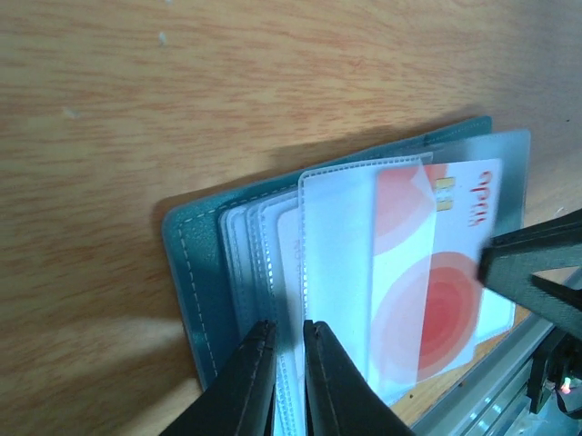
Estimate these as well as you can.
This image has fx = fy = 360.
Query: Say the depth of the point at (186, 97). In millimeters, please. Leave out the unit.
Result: 77
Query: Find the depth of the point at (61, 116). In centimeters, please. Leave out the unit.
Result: 6.3
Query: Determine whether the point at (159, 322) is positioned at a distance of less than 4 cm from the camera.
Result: no
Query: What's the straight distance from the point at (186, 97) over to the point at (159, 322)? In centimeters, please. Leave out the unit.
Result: 5.2
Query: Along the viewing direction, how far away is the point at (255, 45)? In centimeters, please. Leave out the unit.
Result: 8.5
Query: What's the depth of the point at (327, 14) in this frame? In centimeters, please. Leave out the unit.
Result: 9.7
